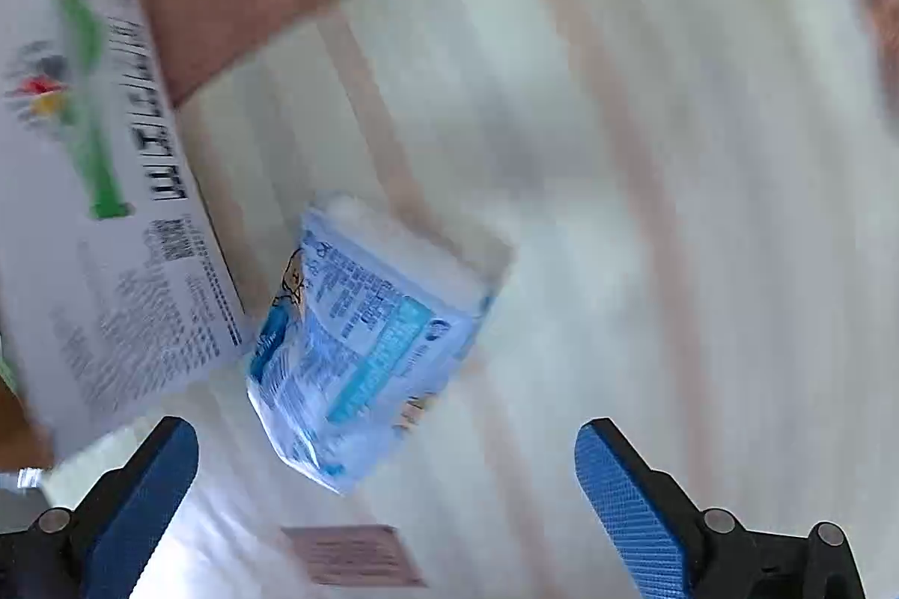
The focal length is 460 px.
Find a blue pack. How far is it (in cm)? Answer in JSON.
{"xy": [361, 340], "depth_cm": 15.1}
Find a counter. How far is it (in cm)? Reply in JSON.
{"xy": [651, 157], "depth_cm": 14.1}
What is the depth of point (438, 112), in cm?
16.5
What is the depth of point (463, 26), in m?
0.15
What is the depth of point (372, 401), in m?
0.16
